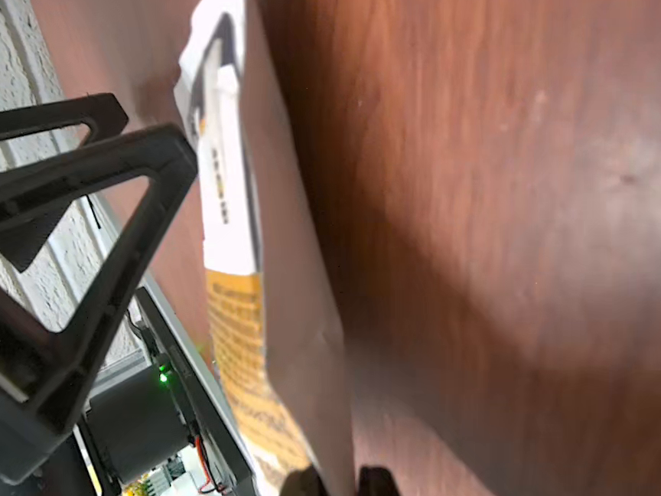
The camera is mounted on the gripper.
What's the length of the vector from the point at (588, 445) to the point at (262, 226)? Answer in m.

Estimated: 0.058 metres.

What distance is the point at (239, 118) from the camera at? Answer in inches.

That's 3.3 inches.

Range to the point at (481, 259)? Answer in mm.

The point at (481, 259) sits about 72 millimetres away.

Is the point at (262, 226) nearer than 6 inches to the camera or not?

yes

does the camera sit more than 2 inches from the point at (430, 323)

yes

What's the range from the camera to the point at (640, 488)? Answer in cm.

Roughly 6.5 centimetres from the viewpoint.

